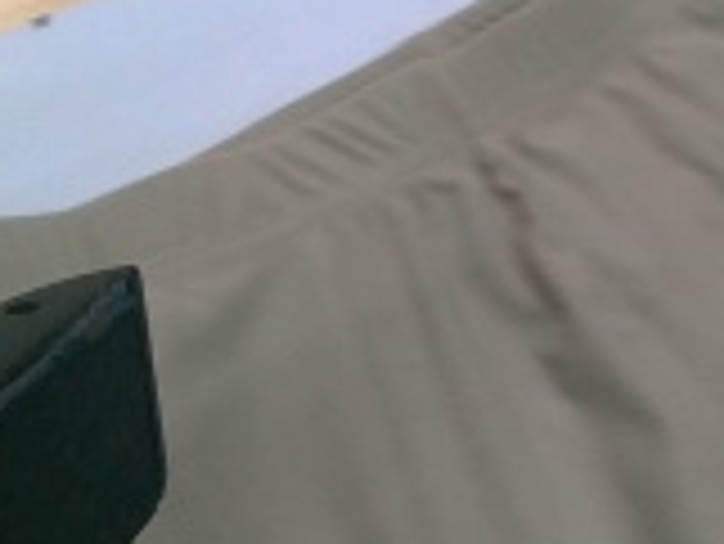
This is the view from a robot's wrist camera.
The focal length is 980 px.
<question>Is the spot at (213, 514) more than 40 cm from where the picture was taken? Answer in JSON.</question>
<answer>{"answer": false}</answer>
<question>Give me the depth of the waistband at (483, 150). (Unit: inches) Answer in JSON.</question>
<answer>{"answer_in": 9.4}</answer>
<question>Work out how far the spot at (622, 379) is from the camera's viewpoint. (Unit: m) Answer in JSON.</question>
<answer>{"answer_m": 0.210}</answer>
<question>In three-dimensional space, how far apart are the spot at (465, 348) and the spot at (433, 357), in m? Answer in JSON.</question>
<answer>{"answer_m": 0.007}</answer>
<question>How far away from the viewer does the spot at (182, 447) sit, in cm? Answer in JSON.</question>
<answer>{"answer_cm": 19.3}</answer>
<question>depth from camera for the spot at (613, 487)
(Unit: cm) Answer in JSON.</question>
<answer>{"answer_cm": 19.6}</answer>
